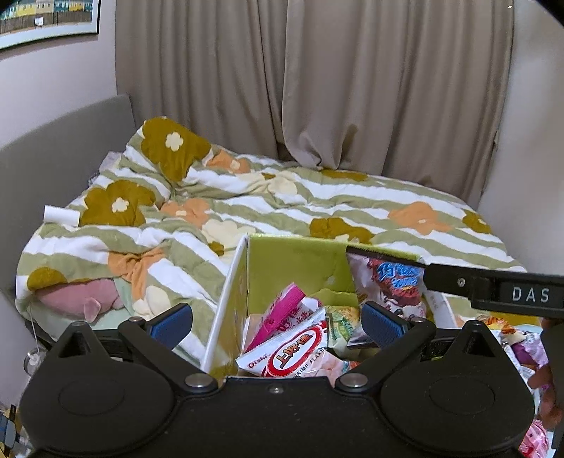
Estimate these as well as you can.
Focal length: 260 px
How far is the point at x=109, y=264 from me, looking through this camera? Give it in millimetres.
599 millimeters.
I wonder if the point at x=477, y=227 is further away from the camera than the point at x=461, y=141. Return a boolean.
False
Give me the depth of the point at x=294, y=40. Give it in millimetres.
885 millimeters.
How much distance separates the camera from the point at x=458, y=140? Give it in millimetres.
1104 millimeters.
depth from camera for the point at x=371, y=162
Give it in millimetres.
1283 millimeters.
Let me know the depth of the point at x=75, y=169. Give it in millimetres.
832 millimeters.
